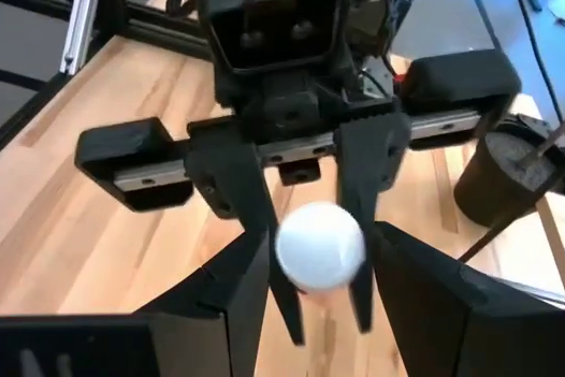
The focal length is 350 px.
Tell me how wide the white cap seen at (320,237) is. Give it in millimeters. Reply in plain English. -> The width of the white cap seen at (320,237) is 27 mm.
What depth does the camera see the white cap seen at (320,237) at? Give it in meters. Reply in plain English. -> The white cap seen at (320,237) is at a depth of 0.106 m.
